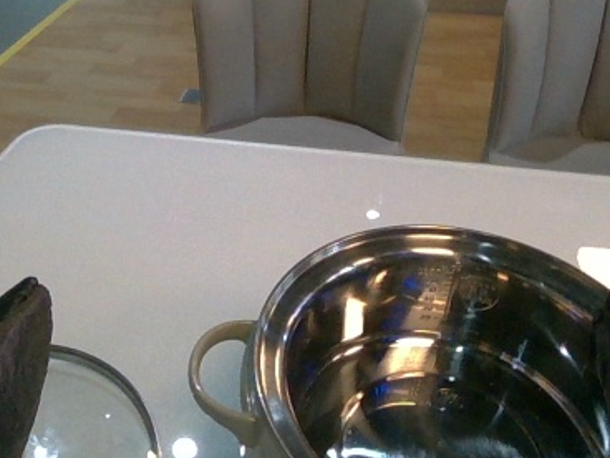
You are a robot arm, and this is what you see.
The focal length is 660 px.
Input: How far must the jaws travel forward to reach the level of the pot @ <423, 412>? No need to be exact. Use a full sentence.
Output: Looking down the gripper's axis, the fingertips are behind the pot @ <423, 412> by 23 centimeters.
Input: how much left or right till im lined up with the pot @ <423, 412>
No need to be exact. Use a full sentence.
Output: The lateral shift required before the jaws line up with the pot @ <423, 412> is 10 centimeters to the right.
